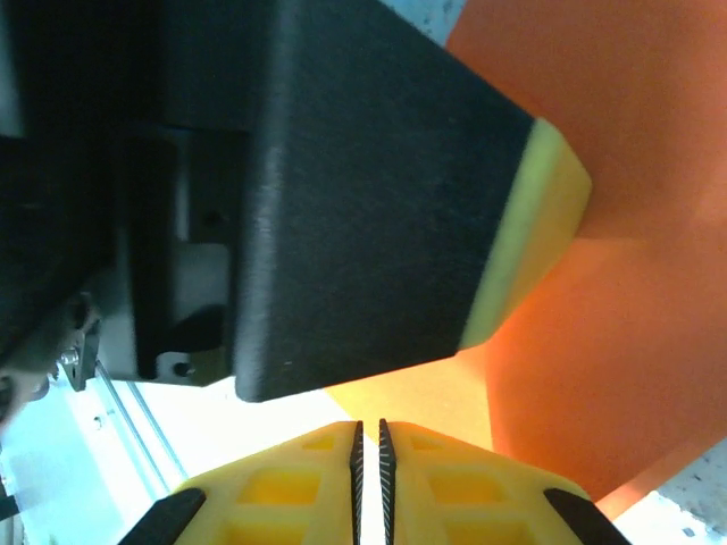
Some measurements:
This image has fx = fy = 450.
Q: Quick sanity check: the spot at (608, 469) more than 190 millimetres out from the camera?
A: No
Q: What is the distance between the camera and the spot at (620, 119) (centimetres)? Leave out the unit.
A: 8.5
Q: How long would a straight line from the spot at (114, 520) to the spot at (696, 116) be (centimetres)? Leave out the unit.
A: 40.6
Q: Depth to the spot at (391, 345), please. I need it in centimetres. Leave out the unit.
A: 6.6
